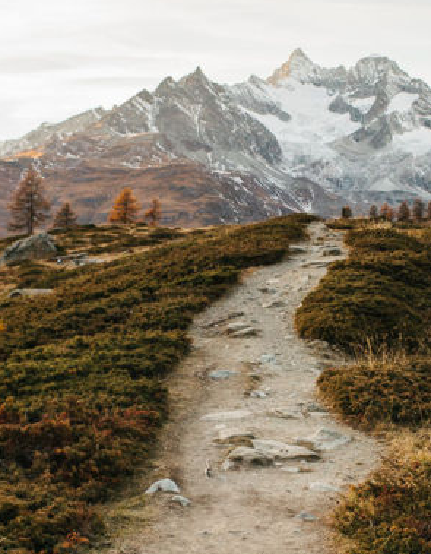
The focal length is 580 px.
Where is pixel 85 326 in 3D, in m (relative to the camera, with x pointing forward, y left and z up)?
(18.52, 4.03, -1.57)

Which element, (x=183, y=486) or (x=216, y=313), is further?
(x=216, y=313)

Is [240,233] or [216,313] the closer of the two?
[216,313]

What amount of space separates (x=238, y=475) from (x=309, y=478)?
3.81 ft

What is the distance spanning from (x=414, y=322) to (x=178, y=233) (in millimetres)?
43333

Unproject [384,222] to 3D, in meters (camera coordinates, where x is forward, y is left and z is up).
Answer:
(33.59, -9.90, 3.13)

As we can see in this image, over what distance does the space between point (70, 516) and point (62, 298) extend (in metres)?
15.3

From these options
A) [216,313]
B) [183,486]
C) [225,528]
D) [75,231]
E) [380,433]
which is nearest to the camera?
[225,528]

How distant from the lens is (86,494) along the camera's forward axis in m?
8.59

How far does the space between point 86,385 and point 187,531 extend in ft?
18.6

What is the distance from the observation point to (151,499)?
8739 mm

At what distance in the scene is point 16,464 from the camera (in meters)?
9.33

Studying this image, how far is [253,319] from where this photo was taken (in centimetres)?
1928

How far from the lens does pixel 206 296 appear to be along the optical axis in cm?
2147

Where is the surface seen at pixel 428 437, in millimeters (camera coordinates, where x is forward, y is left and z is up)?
(9782, -3690, -2786)

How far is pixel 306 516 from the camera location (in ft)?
26.2

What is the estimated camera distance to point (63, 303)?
2182cm

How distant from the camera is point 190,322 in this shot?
18966 mm

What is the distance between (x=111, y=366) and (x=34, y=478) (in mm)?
5354

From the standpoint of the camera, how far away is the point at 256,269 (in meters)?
25.6

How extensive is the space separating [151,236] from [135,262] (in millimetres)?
26527

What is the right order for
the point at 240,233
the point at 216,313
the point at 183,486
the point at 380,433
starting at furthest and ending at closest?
the point at 240,233, the point at 216,313, the point at 380,433, the point at 183,486

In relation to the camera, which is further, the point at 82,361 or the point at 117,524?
the point at 82,361
